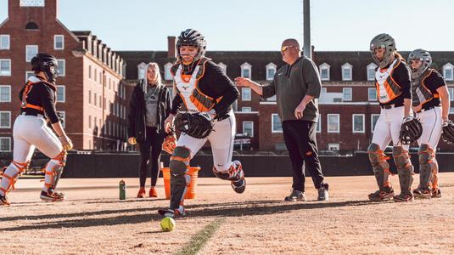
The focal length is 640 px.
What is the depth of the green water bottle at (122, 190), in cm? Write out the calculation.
Edge pixels: (122, 179), (122, 200)
Actual span: about 34.2 cm
Apparent span = 200 - 179 = 21 px
Depth = focal length * actual span / apparent span = 640 * 34.2 / 21 = 1042.3 cm
